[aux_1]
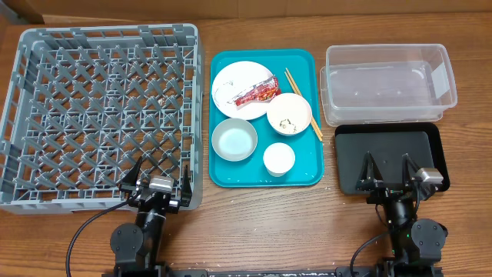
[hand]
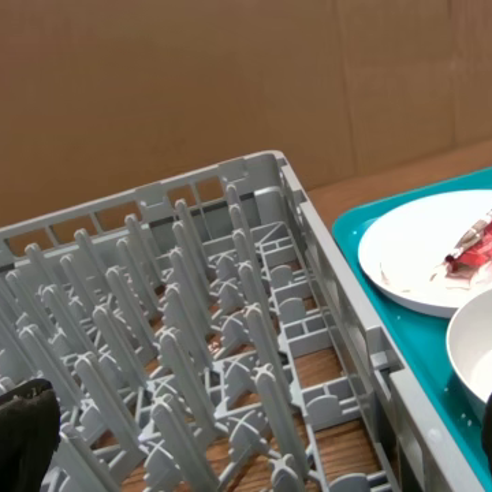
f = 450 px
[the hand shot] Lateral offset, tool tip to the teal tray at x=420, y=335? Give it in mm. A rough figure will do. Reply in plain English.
The side offset from the fingertips to the teal tray at x=420, y=335 works out to 111mm to the right.
